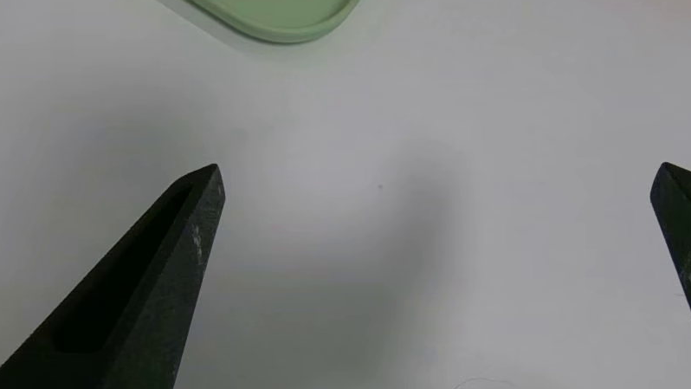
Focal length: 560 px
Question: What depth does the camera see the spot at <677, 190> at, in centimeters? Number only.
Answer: 10.0

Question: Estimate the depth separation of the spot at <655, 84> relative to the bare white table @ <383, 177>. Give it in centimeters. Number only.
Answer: 5.6

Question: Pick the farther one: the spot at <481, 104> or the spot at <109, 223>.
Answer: spot at <481, 104>

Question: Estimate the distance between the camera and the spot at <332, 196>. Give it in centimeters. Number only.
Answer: 21.3

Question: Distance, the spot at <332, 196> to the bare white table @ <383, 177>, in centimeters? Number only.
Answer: 2.2

